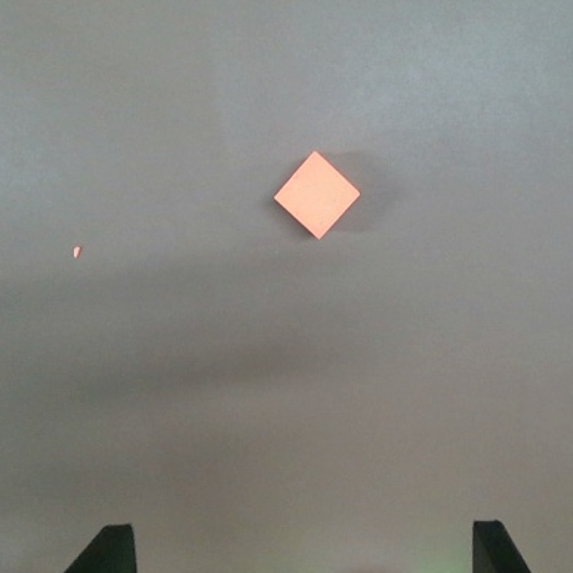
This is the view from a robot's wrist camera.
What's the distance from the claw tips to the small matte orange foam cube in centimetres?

42.7

